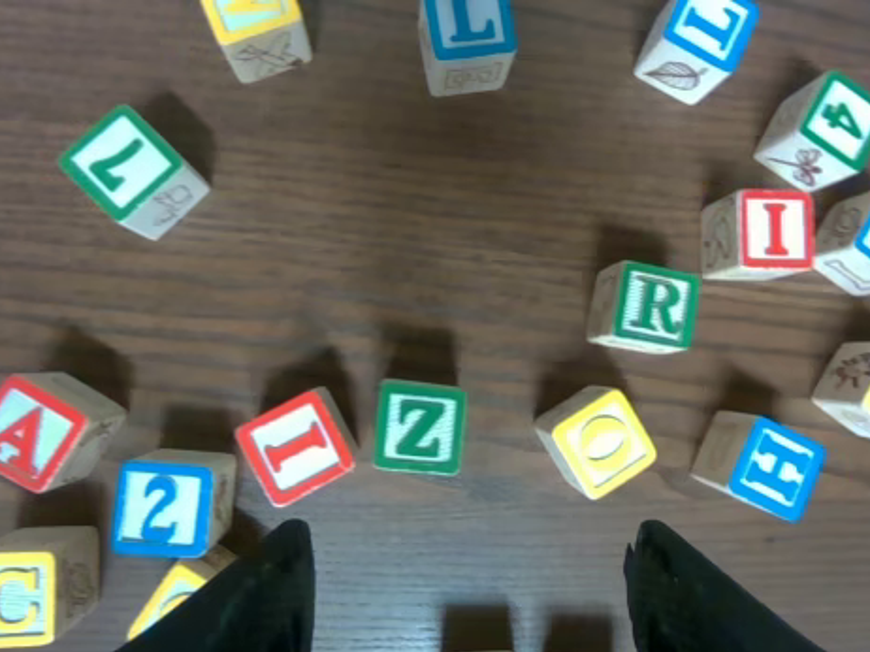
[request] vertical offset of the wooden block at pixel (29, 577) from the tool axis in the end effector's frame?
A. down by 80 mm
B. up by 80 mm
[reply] A. down by 80 mm
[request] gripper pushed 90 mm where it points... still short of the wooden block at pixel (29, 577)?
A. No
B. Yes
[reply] A. No
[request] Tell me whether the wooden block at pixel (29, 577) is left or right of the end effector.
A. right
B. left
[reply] B. left
